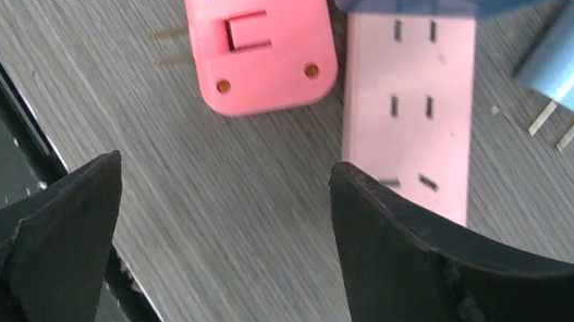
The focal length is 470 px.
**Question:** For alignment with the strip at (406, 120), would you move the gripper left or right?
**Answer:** The answer is right.

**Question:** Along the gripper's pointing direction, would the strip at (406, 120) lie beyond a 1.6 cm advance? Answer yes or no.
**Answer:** Yes.

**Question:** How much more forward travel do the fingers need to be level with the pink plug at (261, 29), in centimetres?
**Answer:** Roughly 6.5 cm.

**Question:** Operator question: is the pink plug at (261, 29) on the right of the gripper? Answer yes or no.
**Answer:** Yes.

